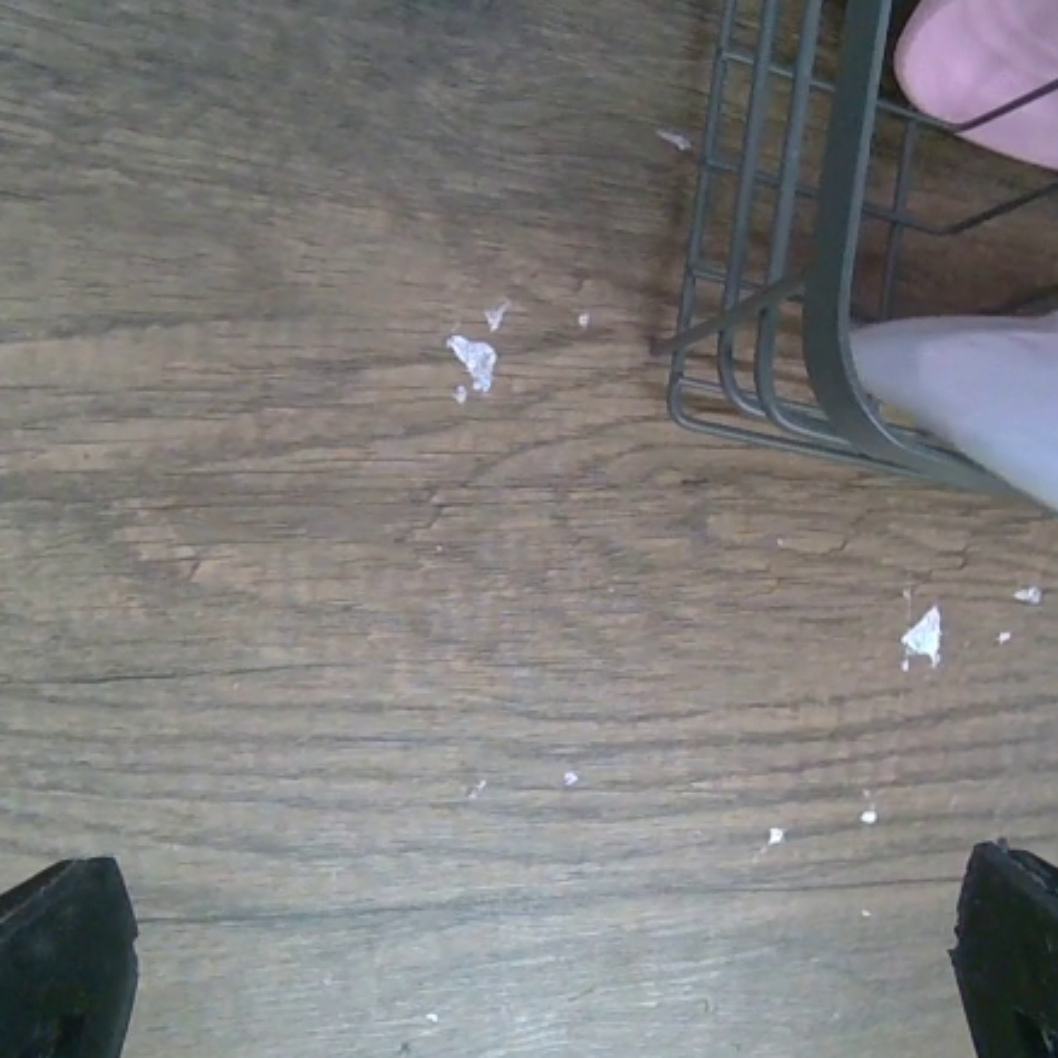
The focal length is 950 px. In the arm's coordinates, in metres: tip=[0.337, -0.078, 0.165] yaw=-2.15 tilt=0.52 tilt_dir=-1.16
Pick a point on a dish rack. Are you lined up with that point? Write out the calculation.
Dish rack: at (836, 182)
Going straight down, the gripper lands at: (363, 698)
Error right in the picture: about 0.065 m
Error up in the picture: about 0.096 m
Picture right, in the arm's axes = (cos(yaw), sin(yaw)) = (cos(-2.15), sin(-2.15)) = (-0.547, -0.837)
Picture up, in the arm's axes = (-sin(yaw), cos(yaw)) = (0.837, -0.547)
Move = error right * picture right + error up * picture up = 0.065 * (-0.547, -0.837) + 0.096 * (0.837, -0.547) = (0.045, -0.107) m
Goal = tip + move = (0.337, -0.078) + (0.045, -0.107) = (0.382, -0.185) m
Length of the move = sqrt(0.045^2 + (-0.107)^2) = 0.116 m
Lined up (within 0.02 m)? 0.116 >= 0.02, so no
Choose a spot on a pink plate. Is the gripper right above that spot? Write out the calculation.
Pink plate: at (989, 39)
Going straight down, the gripper lands at: (363, 698)
Error right in the picture: about 0.148 m
Error up in the picture: about 0.161 m
Picture right, in the arm's axes = (cos(yaw), sin(yaw)) = (cos(-2.15), sin(-2.15)) = (-0.547, -0.837)
Picture up, in the arm's axes = (-sin(yaw), cos(yaw)) = (0.837, -0.547)
Move = error right * picture right + error up * picture up = 0.148 * (-0.547, -0.837) + 0.161 * (0.837, -0.547) = (0.054, -0.212) m
Goal = tip + move = (0.337, -0.078) + (0.054, -0.212) = (0.391, -0.290) m
Length of the move = sqrt(0.054^2 + (-0.212)^2) = 0.219 m
Lined up (within 0.02 m)? 0.219 >= 0.02, so no
